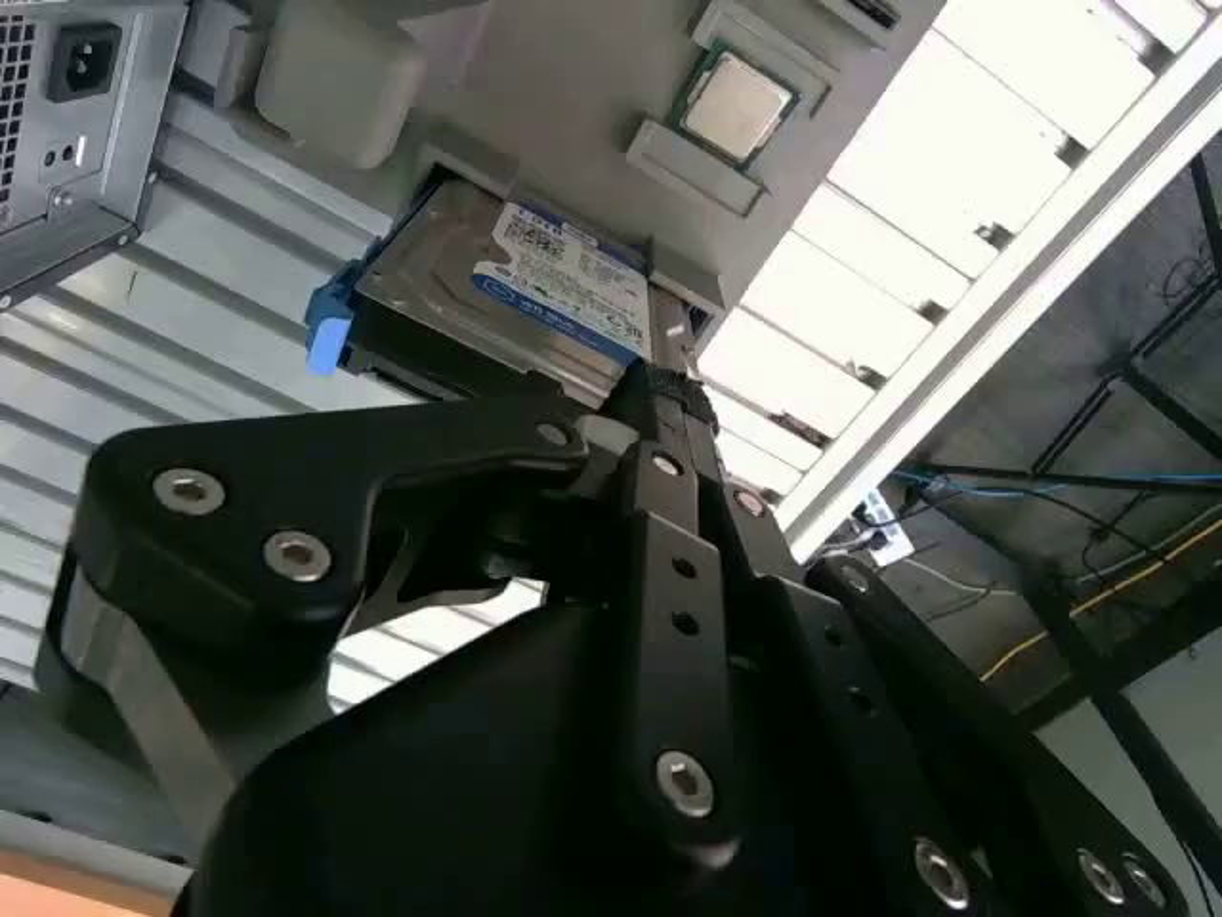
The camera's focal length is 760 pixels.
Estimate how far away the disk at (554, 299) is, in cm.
22.7
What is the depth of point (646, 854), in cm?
5.9
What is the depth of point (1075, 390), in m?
1.277
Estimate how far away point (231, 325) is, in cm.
35.2
